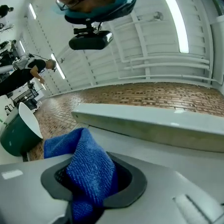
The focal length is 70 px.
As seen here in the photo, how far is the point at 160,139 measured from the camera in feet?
0.40

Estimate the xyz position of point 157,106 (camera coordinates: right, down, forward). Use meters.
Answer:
(0.573, -0.078, 0.922)

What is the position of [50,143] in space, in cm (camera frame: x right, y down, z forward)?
(-10.0, 5.3, 9.1)

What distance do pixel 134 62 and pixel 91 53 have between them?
1325 mm

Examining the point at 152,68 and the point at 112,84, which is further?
the point at 112,84

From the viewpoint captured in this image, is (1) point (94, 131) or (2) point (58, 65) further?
(2) point (58, 65)

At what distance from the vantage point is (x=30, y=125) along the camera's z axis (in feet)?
2.23

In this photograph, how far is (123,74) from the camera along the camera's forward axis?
192.2 centimetres

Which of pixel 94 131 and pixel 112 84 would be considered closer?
pixel 94 131

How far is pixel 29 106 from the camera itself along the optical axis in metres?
1.78

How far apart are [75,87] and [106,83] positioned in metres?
1.68

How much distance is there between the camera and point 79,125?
0.21 meters

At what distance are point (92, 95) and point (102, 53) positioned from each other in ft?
4.21

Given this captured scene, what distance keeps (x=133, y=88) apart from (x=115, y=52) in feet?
3.50

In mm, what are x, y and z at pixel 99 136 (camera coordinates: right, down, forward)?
(-29, 58, 171)

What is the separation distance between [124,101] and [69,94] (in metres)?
2.40

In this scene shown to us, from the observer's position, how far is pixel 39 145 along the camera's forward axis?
29.03 inches

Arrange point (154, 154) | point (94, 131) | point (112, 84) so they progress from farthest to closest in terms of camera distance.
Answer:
1. point (112, 84)
2. point (94, 131)
3. point (154, 154)

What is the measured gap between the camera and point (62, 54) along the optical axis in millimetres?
2128

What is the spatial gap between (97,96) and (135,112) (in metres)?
1.56

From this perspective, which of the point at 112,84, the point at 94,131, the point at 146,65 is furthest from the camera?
the point at 112,84

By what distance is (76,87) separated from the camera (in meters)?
3.00

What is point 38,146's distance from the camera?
719 millimetres
